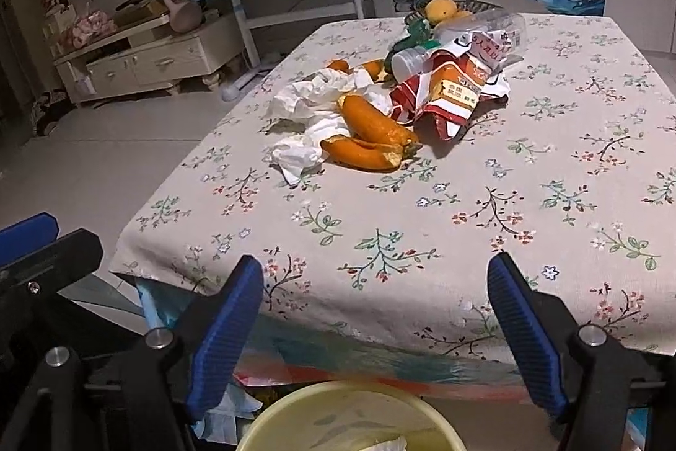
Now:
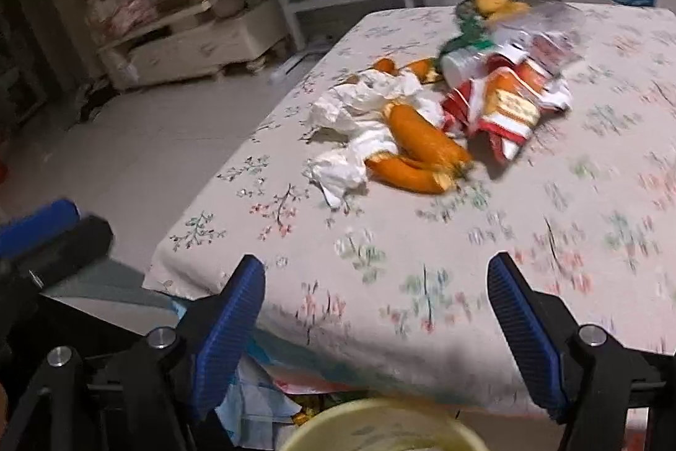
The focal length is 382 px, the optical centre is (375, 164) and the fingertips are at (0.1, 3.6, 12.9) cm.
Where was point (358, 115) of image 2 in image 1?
[314, 106]
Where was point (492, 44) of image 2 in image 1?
[438, 44]
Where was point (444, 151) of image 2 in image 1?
[393, 133]
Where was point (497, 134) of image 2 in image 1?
[441, 117]
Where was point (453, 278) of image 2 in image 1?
[404, 237]
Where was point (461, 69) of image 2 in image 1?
[409, 65]
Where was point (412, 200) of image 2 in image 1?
[364, 176]
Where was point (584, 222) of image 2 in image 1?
[524, 189]
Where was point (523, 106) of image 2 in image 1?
[464, 93]
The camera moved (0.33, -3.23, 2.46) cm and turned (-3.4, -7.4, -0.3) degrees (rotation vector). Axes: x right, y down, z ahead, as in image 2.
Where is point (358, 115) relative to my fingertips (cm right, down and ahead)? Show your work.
Same point in image 1: (314, 106)
Lens distortion: small
Without the rotation = (314, 106) rotated by (3.4, 7.4, 0.3) degrees = (364, 83)
Shift in y = 83 - 115 = -32 px
Pixels from centre = 83 - 164 = -81 px
Depth = (focal length * move down - pixels from centre * move ahead) / shift = (382 * (-3.23) - (-81) * 2.46) / (-32) = (-1233.86 - (-199.26)) / (-32) = -1034.6 / (-32) = 32.3 cm
Right of the camera = (x - centre x) * depth / focal length = (358 - 375) * 32.3 / 382 = -1.4 cm
Down from the camera = (y - centre y) * depth / focal length = (115 - 164) * 32.3 / 382 = -4.1 cm
Offset = (right, down, depth) - fingertips = (-1.4, -4.1, 32.3) - (0.1, 3.6, 12.9) = (-1.5, -7.7, 19.4) cm
Is that point where the fingertips would close? no
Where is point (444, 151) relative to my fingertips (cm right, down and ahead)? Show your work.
Same point in image 1: (393, 133)
Lens distortion: small
Without the rotation = (393, 133) rotated by (3.4, 7.4, 0.3) degrees = (444, 110)
Shift in y = 110 - 151 = -41 px
Pixels from centre = 110 - 164 = -54 px
Depth = (focal length * move down - pixels from centre * move ahead) / shift = (382 * (-3.23) - (-54) * 2.46) / (-41) = (-1233.86 - (-132.84)) / (-41) = -1101.02 / (-41) = 26.9 cm
Right of the camera = (x - centre x) * depth / focal length = (444 - 375) * 26.9 / 382 = 4.9 cm
Down from the camera = (y - centre y) * depth / focal length = (151 - 164) * 26.9 / 382 = -0.9 cm
Offset = (right, down, depth) - fingertips = (4.9, -0.9, 26.9) - (0.1, 3.6, 12.9) = (4.8, -4.5, 14.0) cm
Is that point where the fingertips would close? no
